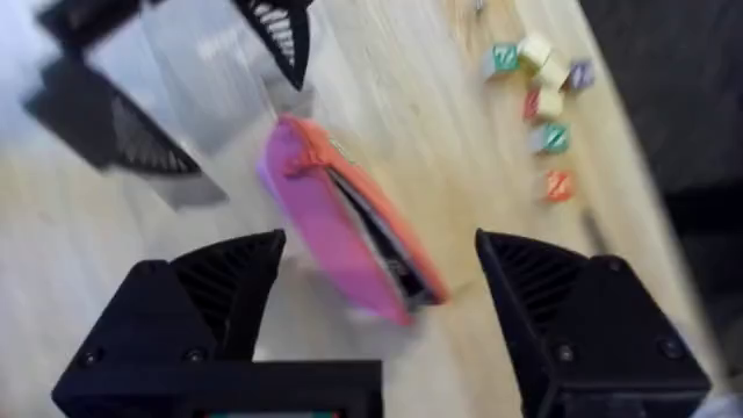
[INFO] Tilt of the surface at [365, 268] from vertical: 38°
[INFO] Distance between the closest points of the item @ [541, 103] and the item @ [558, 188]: 6.1 cm
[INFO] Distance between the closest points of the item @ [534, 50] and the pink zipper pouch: 26.6 cm
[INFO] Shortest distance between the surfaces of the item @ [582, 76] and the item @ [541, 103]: 2.0 cm
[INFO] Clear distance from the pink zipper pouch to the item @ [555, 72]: 26.3 cm
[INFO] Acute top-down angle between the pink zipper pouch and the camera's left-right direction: 48°
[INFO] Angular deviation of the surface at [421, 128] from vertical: 90°
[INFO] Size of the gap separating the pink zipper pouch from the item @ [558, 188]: 17.1 cm
